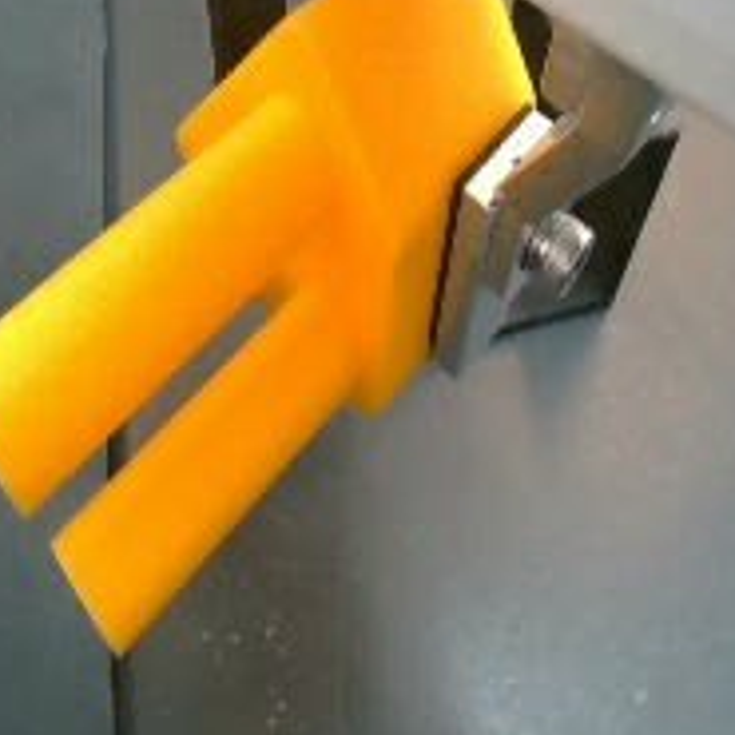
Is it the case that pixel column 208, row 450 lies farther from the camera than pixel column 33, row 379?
Yes
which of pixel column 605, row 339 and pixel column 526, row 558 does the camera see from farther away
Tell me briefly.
Looks like pixel column 605, row 339.
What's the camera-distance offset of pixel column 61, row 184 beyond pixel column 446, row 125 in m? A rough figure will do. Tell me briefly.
0.16 metres farther.
